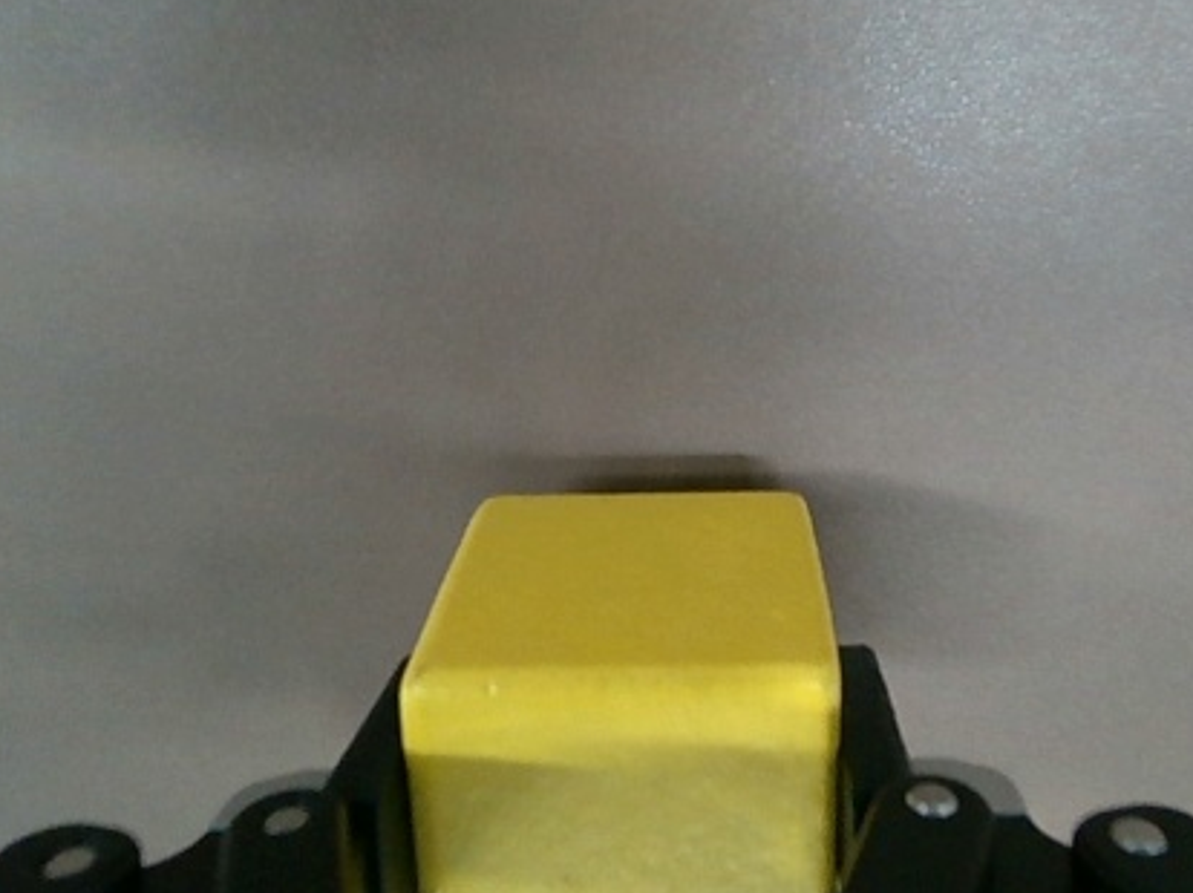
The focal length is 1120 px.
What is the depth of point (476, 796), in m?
0.124
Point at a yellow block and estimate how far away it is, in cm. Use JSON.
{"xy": [623, 669], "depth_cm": 12.5}
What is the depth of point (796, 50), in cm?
16.5
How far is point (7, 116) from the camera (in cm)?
16.3
